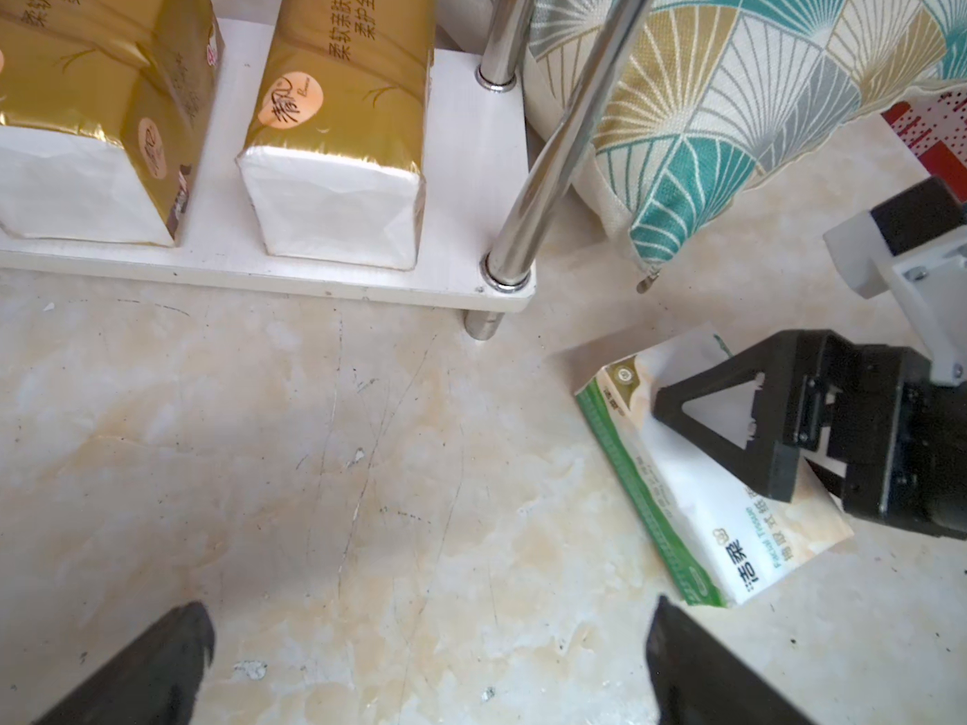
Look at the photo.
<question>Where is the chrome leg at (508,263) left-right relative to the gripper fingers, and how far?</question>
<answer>That's 0.049 meters right.</answer>
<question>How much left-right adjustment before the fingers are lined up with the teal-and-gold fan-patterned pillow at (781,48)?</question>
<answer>About 0.209 meters right, I think.</answer>
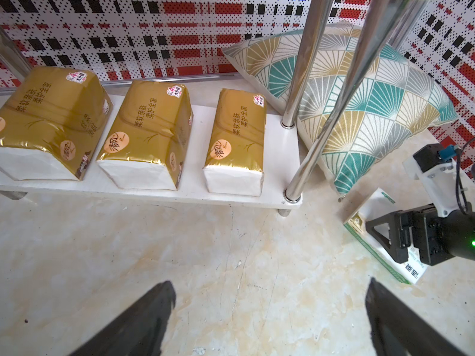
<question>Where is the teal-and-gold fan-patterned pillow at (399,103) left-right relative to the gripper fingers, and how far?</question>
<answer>That's 0.250 meters right.</answer>
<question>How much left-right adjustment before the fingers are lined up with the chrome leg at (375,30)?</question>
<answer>About 0.072 meters right, I think.</answer>
